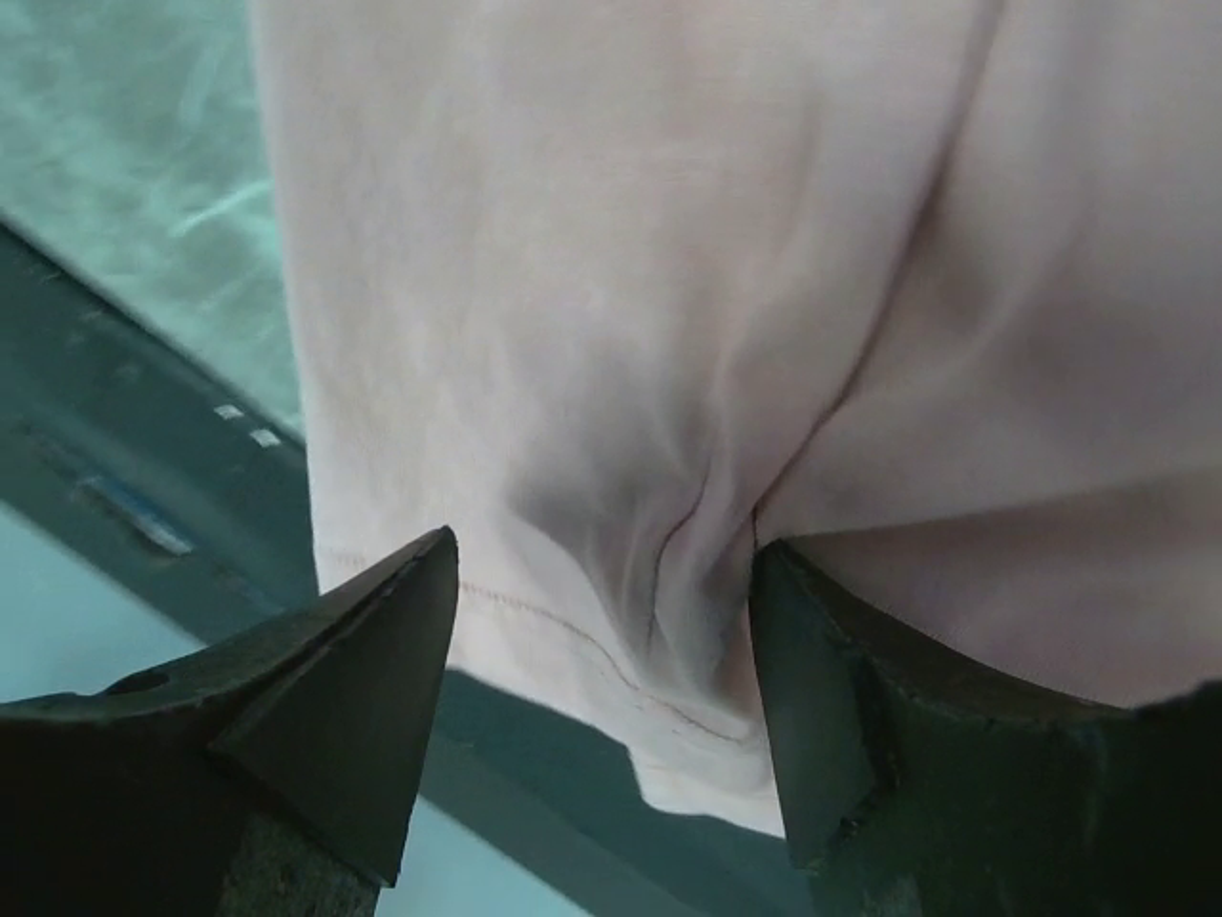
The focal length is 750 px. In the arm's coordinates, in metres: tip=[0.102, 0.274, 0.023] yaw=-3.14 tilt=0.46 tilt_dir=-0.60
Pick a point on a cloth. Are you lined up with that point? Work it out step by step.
Cloth: at (669, 287)
Where the gripper would land: (620, 515)
Offset right in the picture ≈ 0.007 m
Offset up in the picture ≈ 0.049 m
Picture right, in the arm's axes = (cos(yaw), sin(yaw)) = (cos(-3.14), sin(-3.14)) = (-1.000, -0.002)
Picture up, in the arm's axes = (-sin(yaw), cos(yaw)) = (0.002, -1.000)
Move = offset right × picture right + offset up × picture up = 0.007 × (-1.000, -0.002) + 0.049 × (0.002, -1.000) = (-0.007, -0.049) m
Goal = tip + move = (0.102, 0.274) + (-0.007, -0.049) = (0.095, 0.225) m
Distance to move = √((-0.007)² + (-0.049)²) = 0.049 m
Lined up (within 0.02 m)? 0.049 ≥ 0.02, so no
